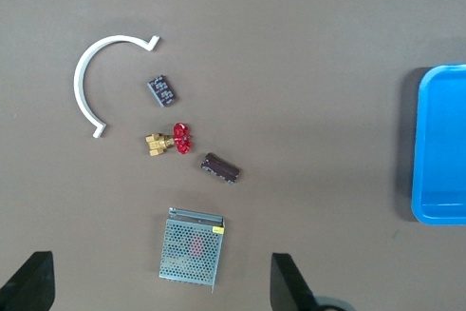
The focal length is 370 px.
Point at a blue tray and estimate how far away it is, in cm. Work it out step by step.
Pixel: (449, 184)
Endpoints: (448, 65), (448, 223)
Size in pixels = 223 - 65 = 158 px
Real size ≈ 26.1 cm
Depth = focal length × real size / size in pixels = 370 × 26.1 / 158 = 61.1 cm
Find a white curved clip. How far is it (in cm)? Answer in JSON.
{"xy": [80, 72], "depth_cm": 61.4}
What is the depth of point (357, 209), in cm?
64.5
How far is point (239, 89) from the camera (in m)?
0.624
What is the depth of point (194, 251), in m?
0.633
